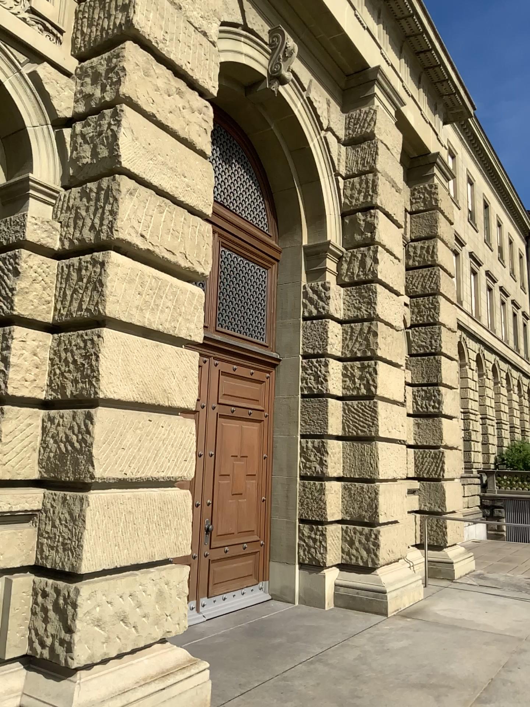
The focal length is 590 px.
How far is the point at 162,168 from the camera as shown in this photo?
13.6 ft

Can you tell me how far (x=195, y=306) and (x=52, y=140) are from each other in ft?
4.99

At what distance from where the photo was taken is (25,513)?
11.8ft

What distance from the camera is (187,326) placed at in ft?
14.0

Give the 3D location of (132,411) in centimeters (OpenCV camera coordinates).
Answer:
(-86, 43, 383)

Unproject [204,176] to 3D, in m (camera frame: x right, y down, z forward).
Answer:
(-0.47, -1.32, 4.61)

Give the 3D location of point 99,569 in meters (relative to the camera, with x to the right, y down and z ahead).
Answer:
(-0.98, 1.33, 3.51)

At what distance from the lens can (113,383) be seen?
374 cm

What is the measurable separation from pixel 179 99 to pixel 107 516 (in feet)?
10.0

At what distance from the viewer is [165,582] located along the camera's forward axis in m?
3.87

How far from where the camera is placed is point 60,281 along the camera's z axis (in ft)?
12.8

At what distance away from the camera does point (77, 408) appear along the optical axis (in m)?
3.71

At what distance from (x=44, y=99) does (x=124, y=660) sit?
3.72 metres

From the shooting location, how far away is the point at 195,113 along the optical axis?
461 centimetres

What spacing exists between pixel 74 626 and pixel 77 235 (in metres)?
2.44

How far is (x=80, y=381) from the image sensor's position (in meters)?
3.75

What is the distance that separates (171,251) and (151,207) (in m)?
0.33
